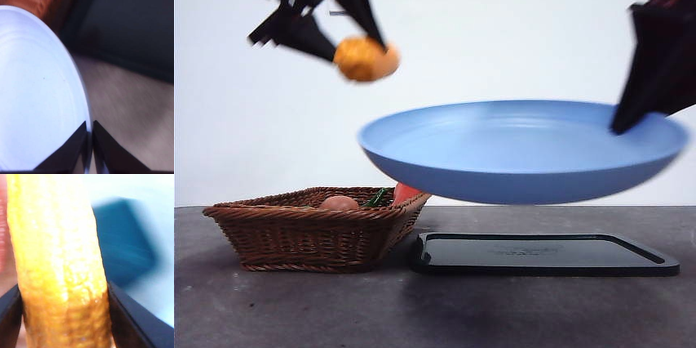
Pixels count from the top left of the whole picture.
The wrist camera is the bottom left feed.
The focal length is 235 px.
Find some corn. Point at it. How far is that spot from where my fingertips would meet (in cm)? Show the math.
Where the fingertips would meet: pixel (67, 289), depth ≈ 12.3 cm
Corn: pixel (54, 252), depth ≈ 9.2 cm
Ahead = object depth - fingertip depth = 9.2 - 12.3 = -3.1 cm
Right of the fingertips ≈ -0.6 cm
Down from the fingertips ≈ -2.2 cm
Total distance = √(ahead² + right² + down²) = √((-3.1)² + (-0.6)² + (-2.2)²) = 3.8 cm
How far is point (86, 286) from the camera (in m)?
0.094
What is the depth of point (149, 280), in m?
0.427
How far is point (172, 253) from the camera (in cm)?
47.5
